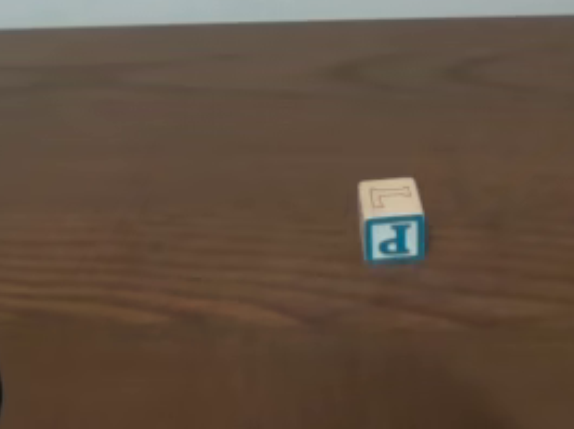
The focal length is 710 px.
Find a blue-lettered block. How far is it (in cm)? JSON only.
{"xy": [390, 202], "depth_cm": 34.8}
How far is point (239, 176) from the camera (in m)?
0.43
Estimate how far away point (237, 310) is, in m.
0.34
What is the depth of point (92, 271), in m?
0.37
